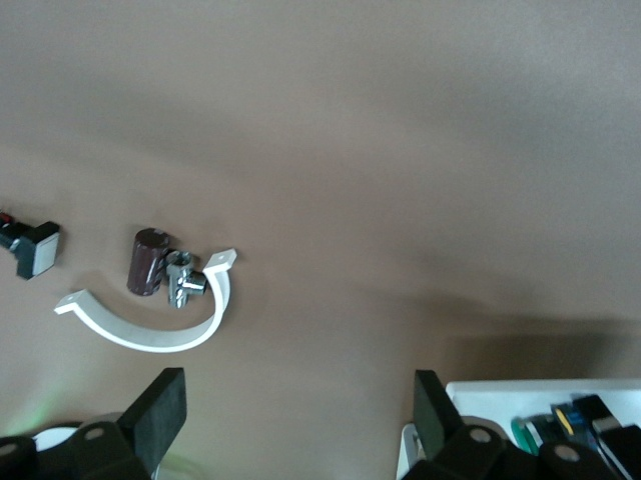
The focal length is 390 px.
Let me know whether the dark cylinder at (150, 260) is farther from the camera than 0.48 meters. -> no
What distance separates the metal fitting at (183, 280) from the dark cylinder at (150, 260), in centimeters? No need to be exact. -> 4 centimeters
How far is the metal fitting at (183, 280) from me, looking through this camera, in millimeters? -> 367 millimeters
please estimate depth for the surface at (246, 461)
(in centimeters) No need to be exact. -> 57 centimeters
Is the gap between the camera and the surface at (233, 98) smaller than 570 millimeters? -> yes
